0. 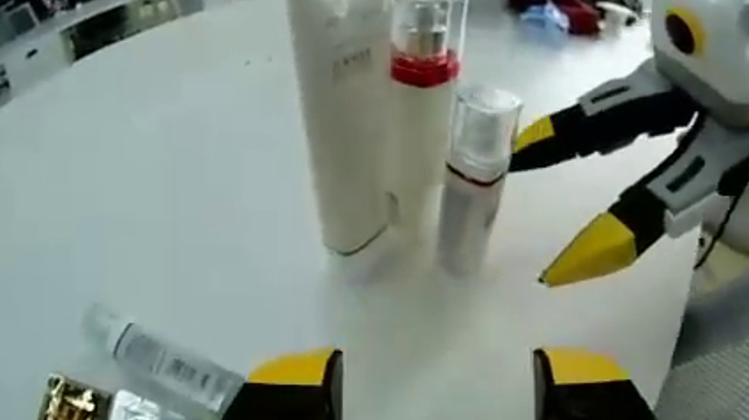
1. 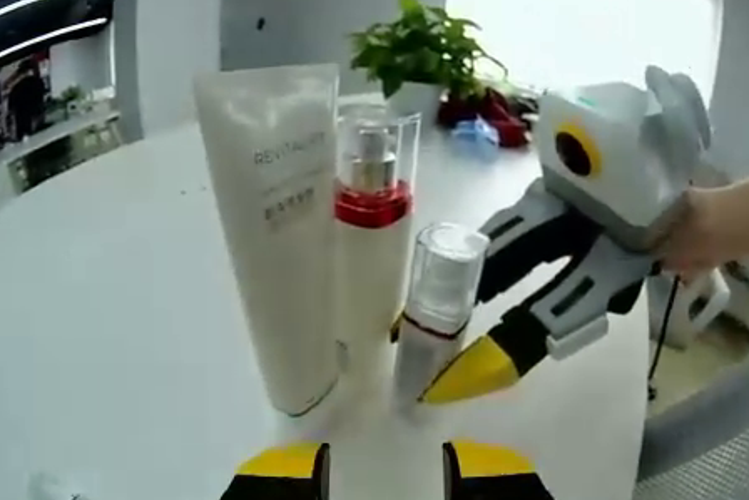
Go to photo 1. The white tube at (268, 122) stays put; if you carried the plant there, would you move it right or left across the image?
Left.
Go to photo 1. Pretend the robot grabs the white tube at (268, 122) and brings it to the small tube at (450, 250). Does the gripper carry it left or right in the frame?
Right.
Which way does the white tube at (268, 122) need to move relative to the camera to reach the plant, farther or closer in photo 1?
Farther.
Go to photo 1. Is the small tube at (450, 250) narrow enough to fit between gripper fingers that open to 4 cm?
Yes.
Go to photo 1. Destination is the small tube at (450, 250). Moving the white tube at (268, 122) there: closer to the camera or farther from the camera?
Farther.
